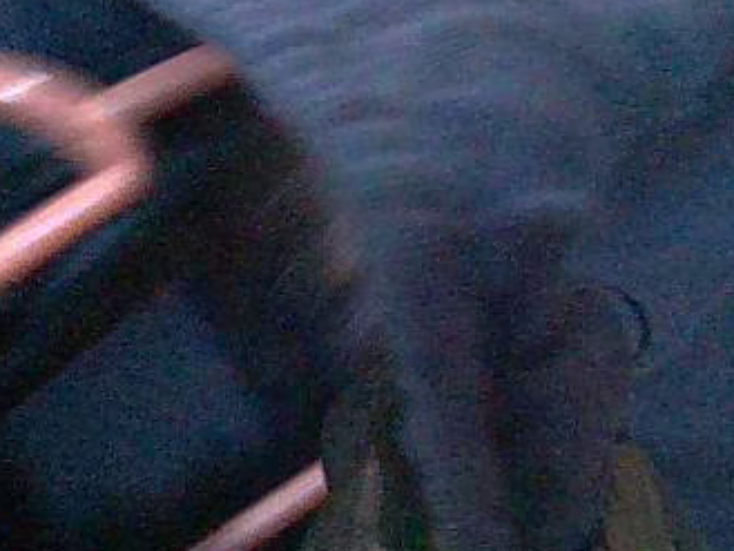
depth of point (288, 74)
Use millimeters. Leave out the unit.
90
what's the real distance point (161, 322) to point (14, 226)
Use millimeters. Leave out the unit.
26
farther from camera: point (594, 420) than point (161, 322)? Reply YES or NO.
NO
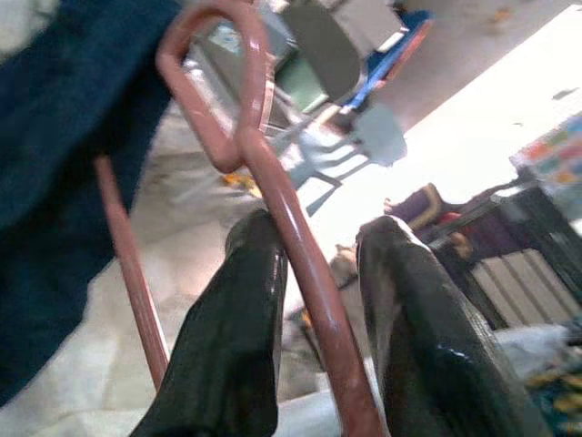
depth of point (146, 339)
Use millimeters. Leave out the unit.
138
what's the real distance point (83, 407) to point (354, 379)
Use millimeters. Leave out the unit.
917
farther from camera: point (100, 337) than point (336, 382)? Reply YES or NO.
YES
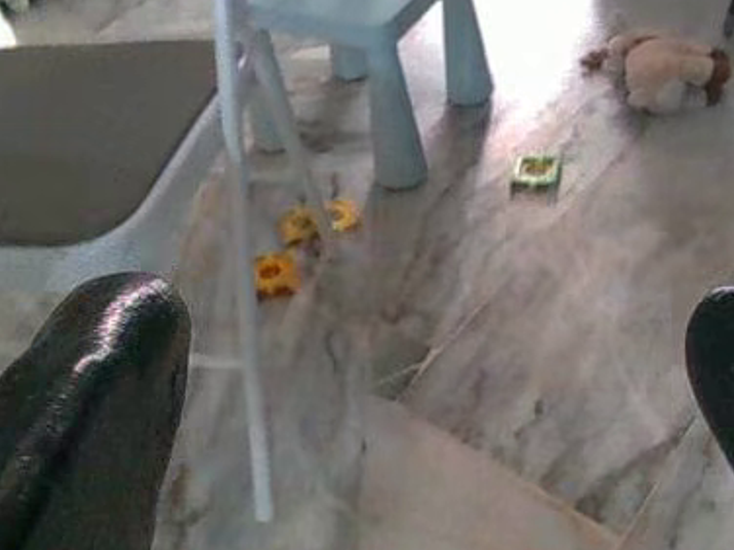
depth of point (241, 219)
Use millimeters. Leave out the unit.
780
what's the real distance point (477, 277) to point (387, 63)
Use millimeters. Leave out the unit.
320
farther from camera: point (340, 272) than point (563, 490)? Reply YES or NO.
YES
